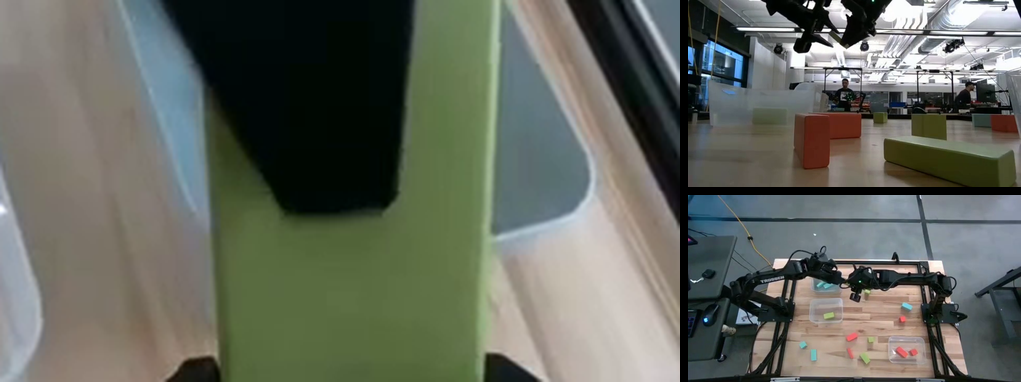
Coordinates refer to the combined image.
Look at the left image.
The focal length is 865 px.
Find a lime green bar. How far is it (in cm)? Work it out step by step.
Pixel: (354, 271)
Edges: (212, 252), (493, 239)
Apparent span = √((493 - 212)² + (252 - 239)²) = 281 px
Actual span ≈ 2.9 cm
Distance = focal length · actual span / apparent span = 865 · 2.9 / 281 = 8.9 cm
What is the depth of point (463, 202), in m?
0.088
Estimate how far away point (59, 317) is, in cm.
32.8
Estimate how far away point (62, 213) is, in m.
0.345
